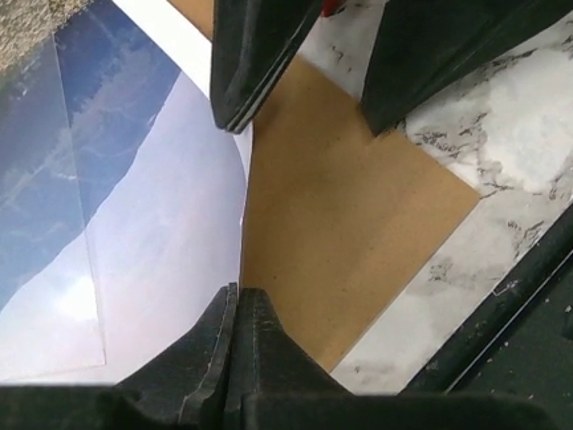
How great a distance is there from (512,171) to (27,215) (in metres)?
0.205

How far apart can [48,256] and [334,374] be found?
0.440ft

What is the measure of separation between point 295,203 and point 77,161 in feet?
0.326

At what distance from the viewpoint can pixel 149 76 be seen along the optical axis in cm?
22.6

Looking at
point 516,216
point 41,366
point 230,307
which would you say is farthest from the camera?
point 41,366

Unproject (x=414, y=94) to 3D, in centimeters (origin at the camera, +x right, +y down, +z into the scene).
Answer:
(4.4, -4.1, 18.2)

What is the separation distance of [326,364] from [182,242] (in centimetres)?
7.7

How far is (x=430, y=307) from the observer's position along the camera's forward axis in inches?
7.82

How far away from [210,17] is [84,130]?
0.074 meters

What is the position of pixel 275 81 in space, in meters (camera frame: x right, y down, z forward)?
(-0.003, -0.038, 0.149)

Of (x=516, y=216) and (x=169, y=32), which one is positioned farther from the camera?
(x=169, y=32)

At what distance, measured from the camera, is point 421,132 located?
0.681 ft

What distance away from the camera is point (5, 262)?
22.9 centimetres

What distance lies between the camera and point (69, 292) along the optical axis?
0.730 ft

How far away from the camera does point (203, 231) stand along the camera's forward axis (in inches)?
8.43

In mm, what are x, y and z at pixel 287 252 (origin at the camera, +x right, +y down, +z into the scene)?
(0, 15, 207)

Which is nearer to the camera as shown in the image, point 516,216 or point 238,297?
point 238,297

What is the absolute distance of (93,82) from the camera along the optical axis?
9.05 inches

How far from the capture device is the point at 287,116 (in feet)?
0.701

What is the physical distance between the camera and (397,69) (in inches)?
7.34

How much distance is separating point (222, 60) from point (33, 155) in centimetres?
12.5

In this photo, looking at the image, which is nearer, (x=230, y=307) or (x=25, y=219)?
(x=230, y=307)

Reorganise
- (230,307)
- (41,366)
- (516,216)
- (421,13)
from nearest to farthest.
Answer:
1. (230,307)
2. (421,13)
3. (516,216)
4. (41,366)
